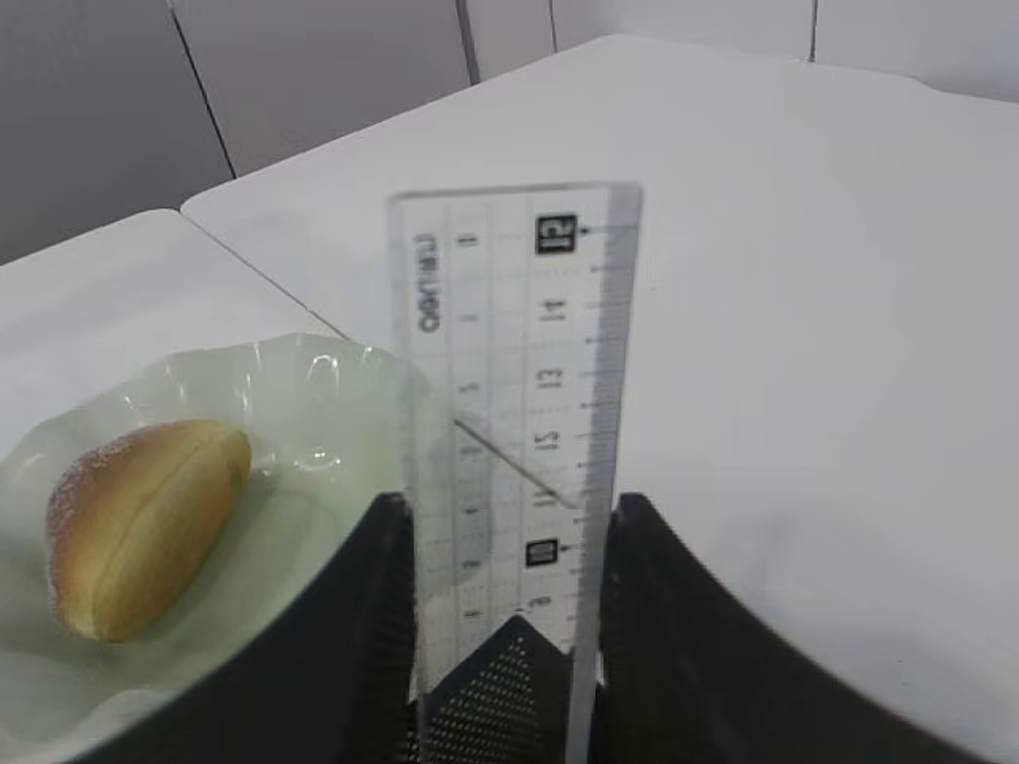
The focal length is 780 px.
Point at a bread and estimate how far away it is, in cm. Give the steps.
Pixel: (139, 524)
Edges: (69, 628), (191, 419)
Size in the image = sqrt((191 - 69)^2 + (628 - 419)^2) = 242 px
Real size: about 10.3 cm
Distance = focal length * real size / size in the image = 780 * 10.3 / 242 = 33.2 cm
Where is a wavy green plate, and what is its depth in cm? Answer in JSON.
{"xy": [319, 460], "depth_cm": 40.9}
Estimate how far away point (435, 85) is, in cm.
132.3
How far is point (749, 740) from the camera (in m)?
0.061
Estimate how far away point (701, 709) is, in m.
0.067
